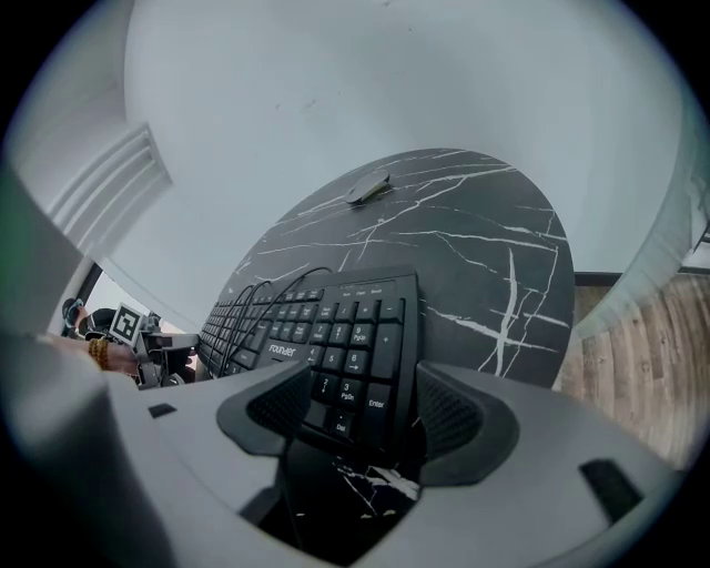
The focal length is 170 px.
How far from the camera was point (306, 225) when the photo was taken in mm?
396

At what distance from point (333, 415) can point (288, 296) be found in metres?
0.10

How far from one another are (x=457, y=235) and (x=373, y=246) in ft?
0.33

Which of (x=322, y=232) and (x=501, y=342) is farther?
(x=322, y=232)

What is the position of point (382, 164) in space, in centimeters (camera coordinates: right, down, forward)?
(6.7, -34.3, 43.6)

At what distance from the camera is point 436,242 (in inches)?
6.43

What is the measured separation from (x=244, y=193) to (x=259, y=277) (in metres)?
0.68

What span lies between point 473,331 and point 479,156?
334 mm

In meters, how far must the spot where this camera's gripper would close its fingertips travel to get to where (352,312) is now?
0.03

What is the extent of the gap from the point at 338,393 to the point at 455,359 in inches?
3.04

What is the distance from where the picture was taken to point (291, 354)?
0.388 ft

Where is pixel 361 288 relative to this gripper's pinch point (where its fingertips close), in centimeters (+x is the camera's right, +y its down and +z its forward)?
(0.8, -4.7, 2.3)

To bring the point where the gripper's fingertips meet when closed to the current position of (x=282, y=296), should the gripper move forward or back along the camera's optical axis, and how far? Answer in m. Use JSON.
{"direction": "forward", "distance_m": 0.047}

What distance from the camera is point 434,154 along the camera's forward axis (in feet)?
1.06

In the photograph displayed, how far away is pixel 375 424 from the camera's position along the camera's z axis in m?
0.07

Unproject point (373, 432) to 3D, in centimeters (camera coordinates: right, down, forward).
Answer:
(0.8, 8.2, 7.2)

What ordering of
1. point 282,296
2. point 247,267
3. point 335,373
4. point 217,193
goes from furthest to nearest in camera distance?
1. point 217,193
2. point 247,267
3. point 282,296
4. point 335,373

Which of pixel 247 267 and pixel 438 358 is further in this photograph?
pixel 247 267

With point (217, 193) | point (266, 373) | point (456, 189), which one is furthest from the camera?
point (217, 193)

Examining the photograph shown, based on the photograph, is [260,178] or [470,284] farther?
[260,178]

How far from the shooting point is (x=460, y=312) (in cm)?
11.1

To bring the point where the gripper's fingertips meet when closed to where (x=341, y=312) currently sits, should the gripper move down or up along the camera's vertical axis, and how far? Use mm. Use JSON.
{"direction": "up", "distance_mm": 30}

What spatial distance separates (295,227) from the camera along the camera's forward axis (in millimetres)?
435

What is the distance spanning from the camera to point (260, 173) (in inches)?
27.32

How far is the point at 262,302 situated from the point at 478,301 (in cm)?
20.0

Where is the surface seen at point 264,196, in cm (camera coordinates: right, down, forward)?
(-49.9, -44.2, 76.1)

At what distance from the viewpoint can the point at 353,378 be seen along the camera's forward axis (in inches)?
3.75
